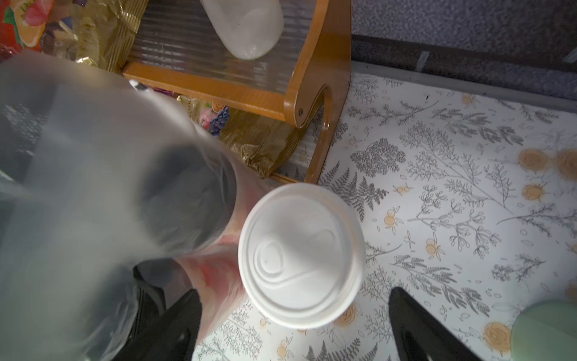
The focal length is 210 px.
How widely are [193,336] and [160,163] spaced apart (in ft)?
0.269

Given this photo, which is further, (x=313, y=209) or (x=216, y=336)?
(x=216, y=336)

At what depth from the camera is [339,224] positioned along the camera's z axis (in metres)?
0.127

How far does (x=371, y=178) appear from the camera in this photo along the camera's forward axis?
0.303 m

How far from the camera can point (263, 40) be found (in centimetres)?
19.9

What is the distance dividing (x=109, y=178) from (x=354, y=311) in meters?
0.294

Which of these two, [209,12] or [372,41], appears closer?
[209,12]

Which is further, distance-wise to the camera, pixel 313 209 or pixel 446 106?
pixel 446 106

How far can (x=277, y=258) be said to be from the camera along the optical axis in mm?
136

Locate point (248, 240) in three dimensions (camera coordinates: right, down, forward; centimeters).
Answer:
(-2.7, 3.9, 14.5)

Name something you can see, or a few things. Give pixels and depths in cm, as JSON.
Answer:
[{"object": "wooden shelf", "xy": [313, 100], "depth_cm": 20.7}, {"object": "white lid", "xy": [301, 255], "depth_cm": 13.1}]

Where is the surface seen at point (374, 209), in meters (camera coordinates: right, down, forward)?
(0.122, 0.038, 0.293)

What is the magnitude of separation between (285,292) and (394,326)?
0.063 metres

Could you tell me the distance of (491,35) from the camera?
0.253 metres

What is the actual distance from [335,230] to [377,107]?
0.862ft

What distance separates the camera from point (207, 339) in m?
0.318

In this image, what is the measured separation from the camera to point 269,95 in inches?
7.59

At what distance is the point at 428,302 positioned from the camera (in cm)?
25.3
